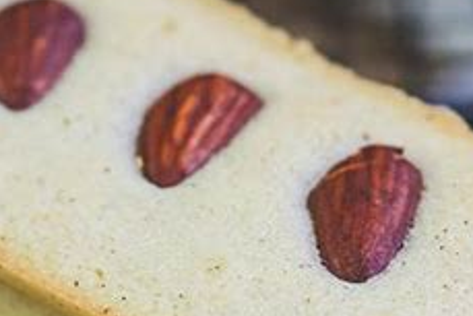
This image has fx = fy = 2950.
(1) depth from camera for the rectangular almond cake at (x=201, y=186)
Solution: 0.295 m.
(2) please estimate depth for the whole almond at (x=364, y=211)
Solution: 0.289 m.
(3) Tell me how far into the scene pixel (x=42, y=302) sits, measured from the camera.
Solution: 0.296 m.
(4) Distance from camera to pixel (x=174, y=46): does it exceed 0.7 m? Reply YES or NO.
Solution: NO.
